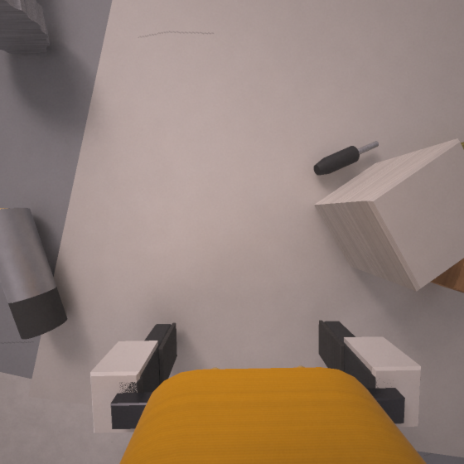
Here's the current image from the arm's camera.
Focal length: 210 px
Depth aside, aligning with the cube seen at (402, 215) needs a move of 67 mm right and 79 mm up.
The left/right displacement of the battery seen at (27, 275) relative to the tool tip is 120 mm left.
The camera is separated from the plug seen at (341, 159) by 132 mm.
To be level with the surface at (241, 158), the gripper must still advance 7 mm.
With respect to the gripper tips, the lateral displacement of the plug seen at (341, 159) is 59 mm right.
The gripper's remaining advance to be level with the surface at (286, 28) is 7 mm.
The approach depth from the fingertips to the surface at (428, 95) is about 18 mm.
